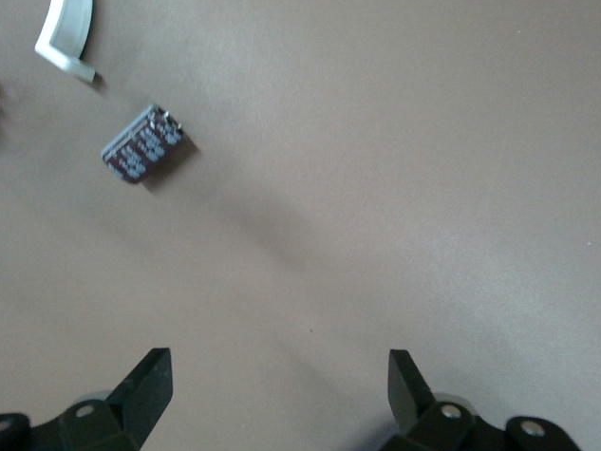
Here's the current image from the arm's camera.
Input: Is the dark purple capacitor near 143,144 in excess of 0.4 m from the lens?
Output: No.
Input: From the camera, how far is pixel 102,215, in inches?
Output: 10.2
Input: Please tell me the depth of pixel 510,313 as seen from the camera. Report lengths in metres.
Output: 0.250
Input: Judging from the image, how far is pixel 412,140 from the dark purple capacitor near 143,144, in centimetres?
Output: 17.0
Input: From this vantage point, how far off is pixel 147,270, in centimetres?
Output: 26.2
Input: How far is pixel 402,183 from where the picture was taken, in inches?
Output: 9.7
